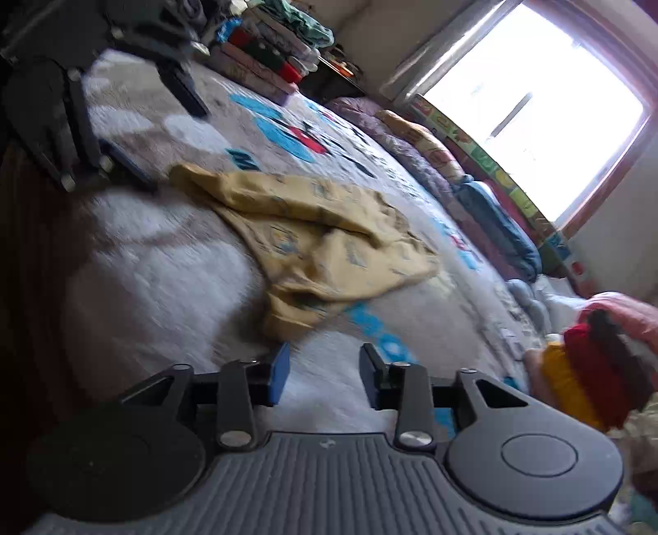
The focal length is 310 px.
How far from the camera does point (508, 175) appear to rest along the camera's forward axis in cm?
152.9

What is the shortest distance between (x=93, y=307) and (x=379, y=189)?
1.802ft

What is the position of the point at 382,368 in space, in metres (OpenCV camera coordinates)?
(0.020, 0.032, 0.103)

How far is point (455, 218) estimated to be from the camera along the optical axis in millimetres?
1270

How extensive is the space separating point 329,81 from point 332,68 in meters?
0.420

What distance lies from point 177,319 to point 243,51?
636mm

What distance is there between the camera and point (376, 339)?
220mm

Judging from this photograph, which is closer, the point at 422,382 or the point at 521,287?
the point at 422,382

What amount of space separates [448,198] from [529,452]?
4.646ft

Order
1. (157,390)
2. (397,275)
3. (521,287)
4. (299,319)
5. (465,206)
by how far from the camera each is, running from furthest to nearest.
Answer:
(465,206) → (521,287) → (397,275) → (299,319) → (157,390)

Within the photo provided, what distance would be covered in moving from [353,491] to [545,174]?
2153 millimetres

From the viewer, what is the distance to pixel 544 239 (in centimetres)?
147.6

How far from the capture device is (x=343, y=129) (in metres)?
0.995

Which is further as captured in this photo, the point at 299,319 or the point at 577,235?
the point at 577,235

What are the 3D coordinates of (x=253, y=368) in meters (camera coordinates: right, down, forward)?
(-0.024, 0.030, 0.097)

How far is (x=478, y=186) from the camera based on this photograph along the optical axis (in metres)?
1.320

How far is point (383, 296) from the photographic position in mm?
275

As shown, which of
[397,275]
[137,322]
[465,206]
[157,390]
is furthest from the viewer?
[465,206]

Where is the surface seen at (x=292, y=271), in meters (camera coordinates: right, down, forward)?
(-0.022, -0.004, 0.200)

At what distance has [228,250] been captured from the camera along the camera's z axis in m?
0.187

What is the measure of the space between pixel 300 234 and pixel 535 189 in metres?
1.970

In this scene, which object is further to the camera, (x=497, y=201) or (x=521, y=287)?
(x=497, y=201)

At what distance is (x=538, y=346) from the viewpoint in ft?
2.405
